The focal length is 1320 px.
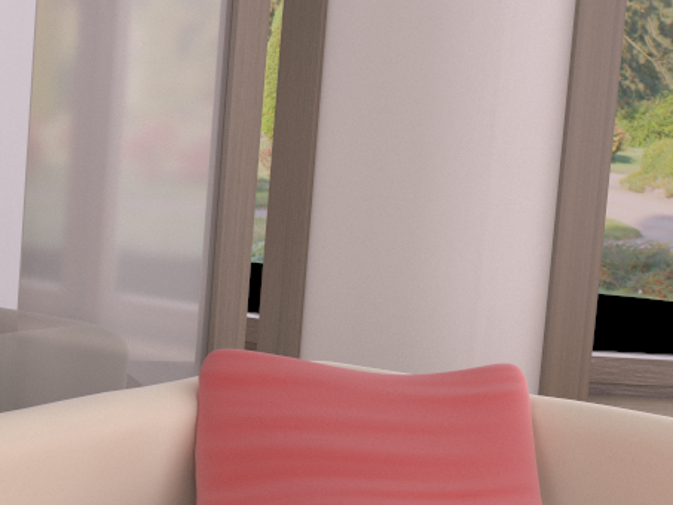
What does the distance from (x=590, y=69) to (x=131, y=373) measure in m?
1.64

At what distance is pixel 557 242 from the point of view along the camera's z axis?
3.25 m

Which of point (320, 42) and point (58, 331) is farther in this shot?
point (320, 42)

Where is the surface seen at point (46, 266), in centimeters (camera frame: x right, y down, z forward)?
(-41, 2, 184)

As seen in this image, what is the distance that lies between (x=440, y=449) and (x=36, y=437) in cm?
55

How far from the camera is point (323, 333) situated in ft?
11.3

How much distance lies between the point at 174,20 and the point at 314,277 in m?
1.49

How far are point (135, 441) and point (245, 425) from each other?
16cm

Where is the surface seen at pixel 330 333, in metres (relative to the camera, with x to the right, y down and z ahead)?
(-0.02, 0.21, 3.45)

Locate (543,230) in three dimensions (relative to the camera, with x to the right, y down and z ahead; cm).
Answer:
(51, -5, 327)

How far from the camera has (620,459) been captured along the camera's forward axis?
181 centimetres

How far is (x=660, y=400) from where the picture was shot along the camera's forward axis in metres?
3.70

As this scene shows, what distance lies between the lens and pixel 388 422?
1.76 metres

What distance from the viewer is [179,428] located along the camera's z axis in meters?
1.71

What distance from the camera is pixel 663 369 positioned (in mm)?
3744

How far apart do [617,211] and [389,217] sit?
28.7 inches

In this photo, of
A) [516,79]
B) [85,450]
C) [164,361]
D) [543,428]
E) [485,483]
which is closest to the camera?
[85,450]

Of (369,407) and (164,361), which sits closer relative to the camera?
(369,407)

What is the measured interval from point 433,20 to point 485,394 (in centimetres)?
166

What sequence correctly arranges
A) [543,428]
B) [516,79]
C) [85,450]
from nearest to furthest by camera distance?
1. [85,450]
2. [543,428]
3. [516,79]

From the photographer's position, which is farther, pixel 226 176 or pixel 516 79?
pixel 516 79

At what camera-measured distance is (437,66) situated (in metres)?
3.29

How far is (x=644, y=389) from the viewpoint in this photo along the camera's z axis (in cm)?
376
